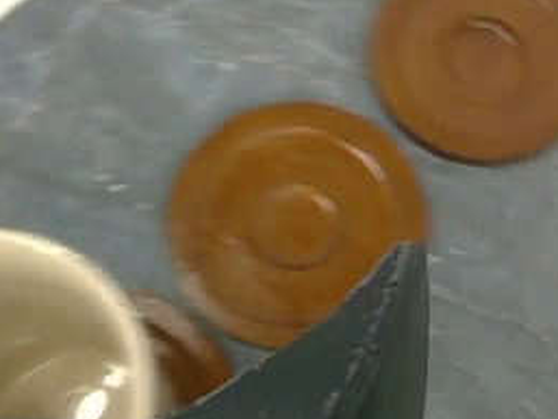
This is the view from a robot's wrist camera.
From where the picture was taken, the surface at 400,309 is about 0.112 m away.
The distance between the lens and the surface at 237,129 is 0.424 m.
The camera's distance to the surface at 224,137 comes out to 0.424 m.
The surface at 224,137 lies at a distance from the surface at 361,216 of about 0.068 m.
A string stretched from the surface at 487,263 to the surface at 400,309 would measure 0.311 m.
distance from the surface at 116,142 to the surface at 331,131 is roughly 0.093 m
